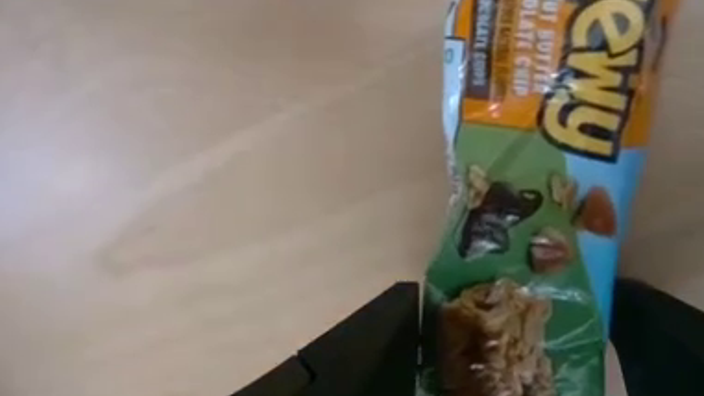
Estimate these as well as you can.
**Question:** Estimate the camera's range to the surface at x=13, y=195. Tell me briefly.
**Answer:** Estimated at 144 mm.

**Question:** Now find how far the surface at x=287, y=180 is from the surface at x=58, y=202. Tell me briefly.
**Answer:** Just about 55 mm.

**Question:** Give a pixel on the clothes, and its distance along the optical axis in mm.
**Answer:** I'd need a view that shows the clothes, and this one doesn't.

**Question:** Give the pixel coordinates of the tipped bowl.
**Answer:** I don't see any tipped bowl in this image.

